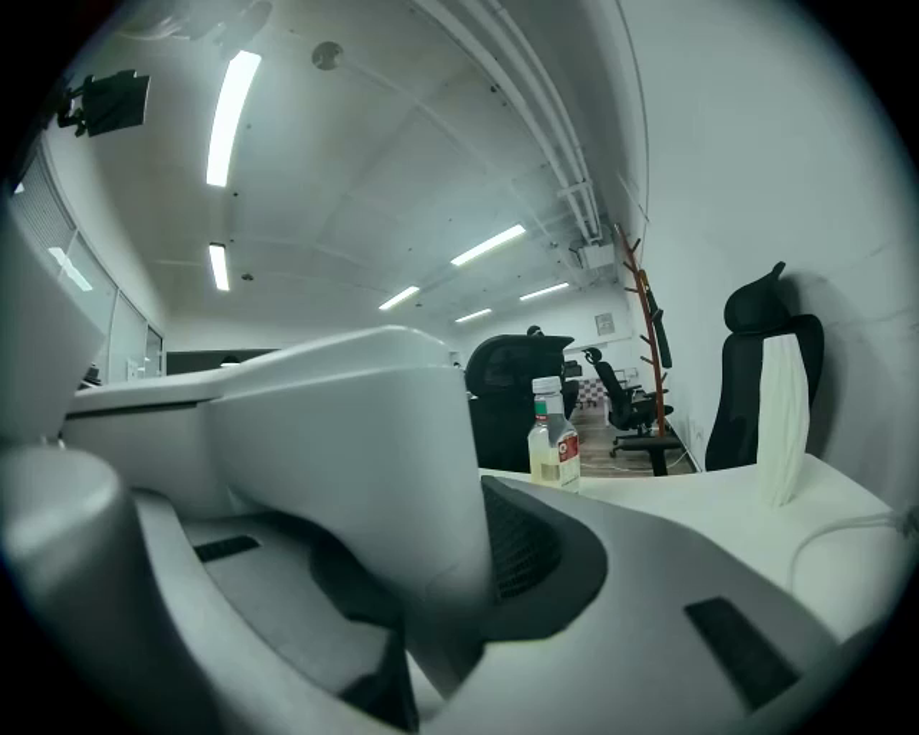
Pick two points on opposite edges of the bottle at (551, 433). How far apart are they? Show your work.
Real size: about 6.6 cm
Endpoints: (529, 435), (577, 431)
Apparent size = sqrt((577 - 529)^2 + (435 - 431)^2) = 48 px
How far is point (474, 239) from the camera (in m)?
3.768
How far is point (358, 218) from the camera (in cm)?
282.4
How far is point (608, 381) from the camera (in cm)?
181.1
